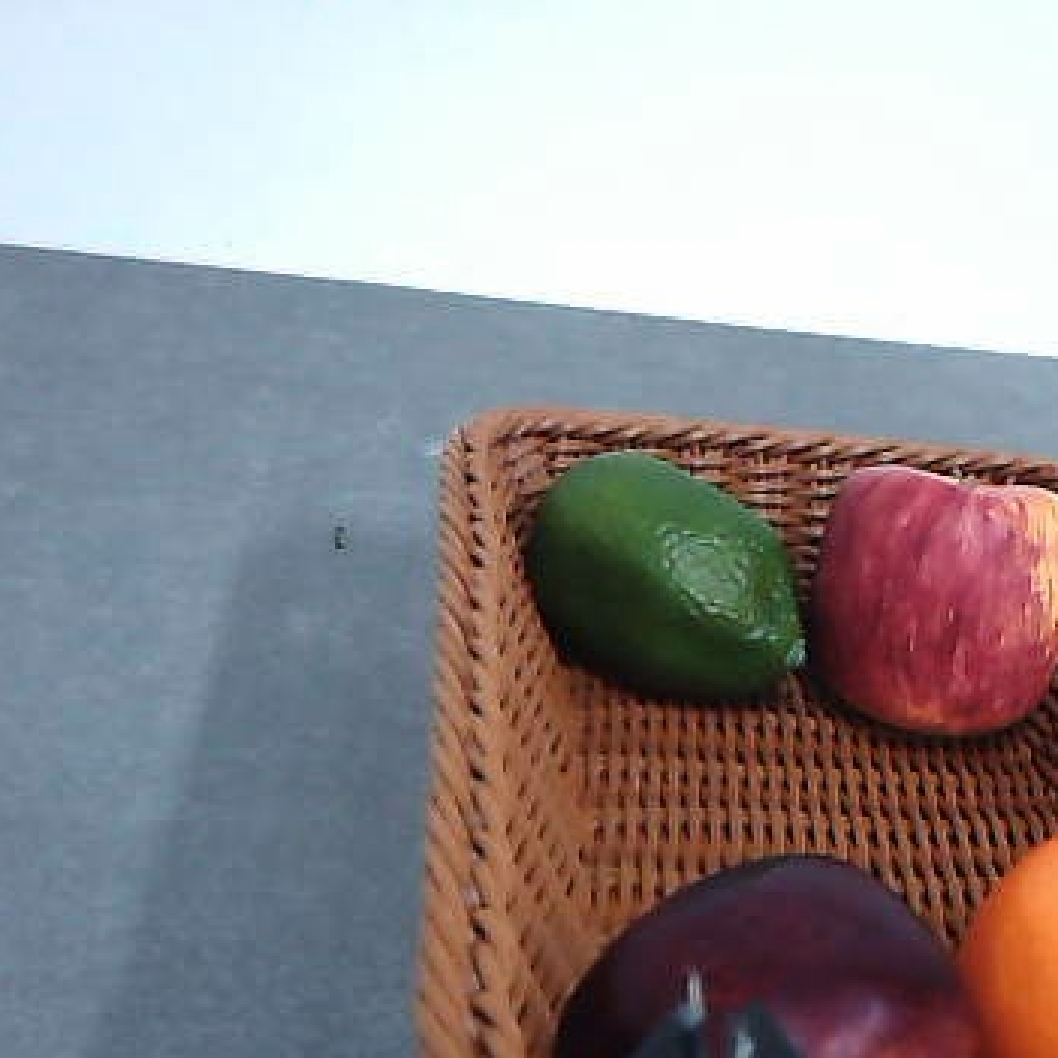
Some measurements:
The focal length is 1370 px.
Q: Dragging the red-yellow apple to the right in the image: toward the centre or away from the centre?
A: away from the centre
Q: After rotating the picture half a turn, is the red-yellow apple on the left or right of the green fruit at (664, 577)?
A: left
